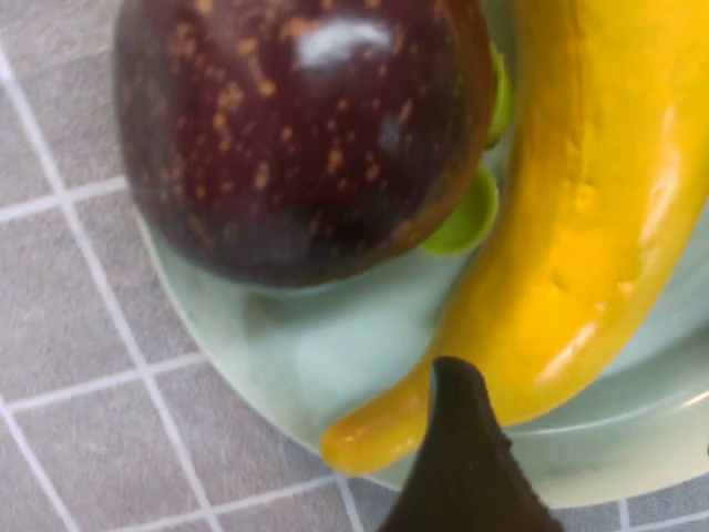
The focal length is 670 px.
The depth offset of the surface at (452,328) relative to the surface at (597,287) is 1 inch.
Along the optical axis, the surface at (88,509) is offset behind the banana at (576,221) by 3 inches.
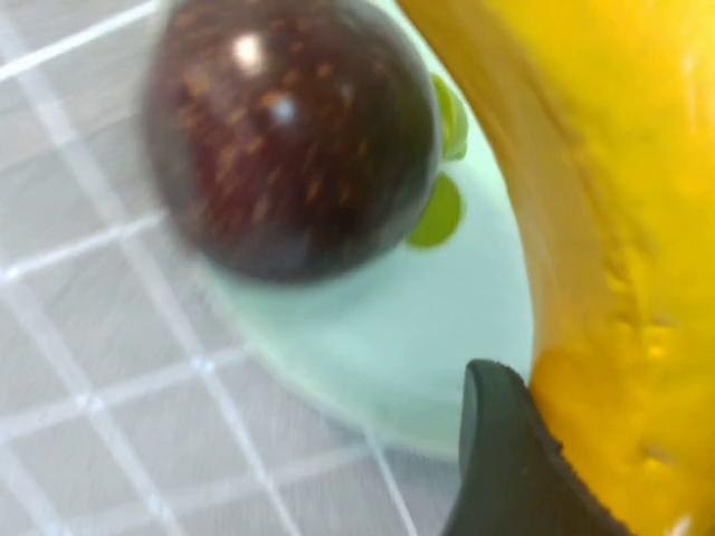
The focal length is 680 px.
The depth offset of the surface at (275,403) relative to the dark red-purple fruit at (293,134) is 4 inches.
Along the optical axis, the surface at (62,82) is offset behind the surface at (259,153) by 2 inches.
